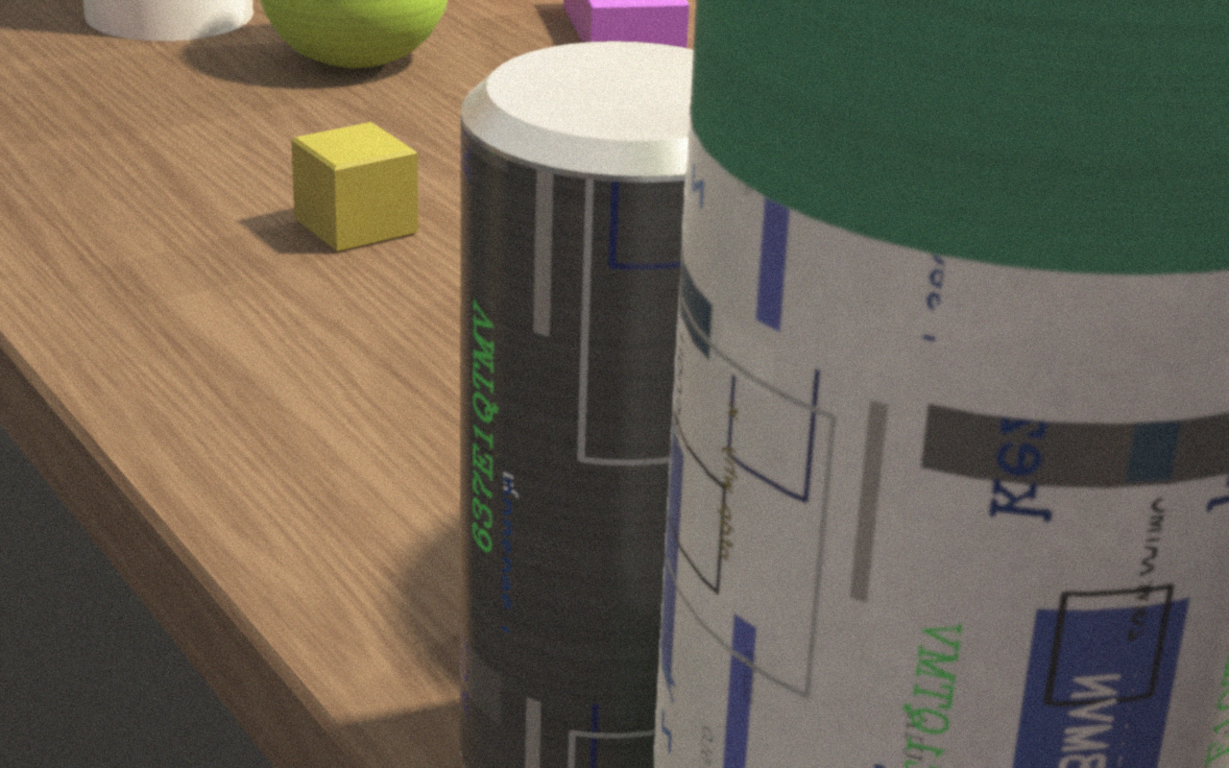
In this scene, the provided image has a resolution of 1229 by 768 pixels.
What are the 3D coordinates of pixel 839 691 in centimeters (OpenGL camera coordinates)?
(2.8, -3.8, -26.7)

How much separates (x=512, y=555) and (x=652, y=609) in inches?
0.98

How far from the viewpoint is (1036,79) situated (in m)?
0.223

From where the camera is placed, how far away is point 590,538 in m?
0.348

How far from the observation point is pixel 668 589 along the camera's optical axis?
0.297m

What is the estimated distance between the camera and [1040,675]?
25.7 cm

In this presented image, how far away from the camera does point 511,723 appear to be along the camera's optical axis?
37.2 cm

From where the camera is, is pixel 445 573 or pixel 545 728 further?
pixel 445 573

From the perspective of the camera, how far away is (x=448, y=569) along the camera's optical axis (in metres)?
0.459

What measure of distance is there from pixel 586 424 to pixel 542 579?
0.103ft

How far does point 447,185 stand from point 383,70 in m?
0.104

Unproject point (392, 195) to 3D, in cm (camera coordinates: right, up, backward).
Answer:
(-6.3, 5.3, -60.2)

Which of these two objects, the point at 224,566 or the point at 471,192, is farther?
the point at 224,566

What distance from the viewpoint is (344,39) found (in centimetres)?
70.7

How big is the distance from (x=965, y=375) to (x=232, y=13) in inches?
22.29

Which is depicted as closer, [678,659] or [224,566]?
[678,659]

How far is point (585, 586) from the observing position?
0.352 meters

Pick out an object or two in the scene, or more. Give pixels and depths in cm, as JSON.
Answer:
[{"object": "block", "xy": [630, 21], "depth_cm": 74.7}]
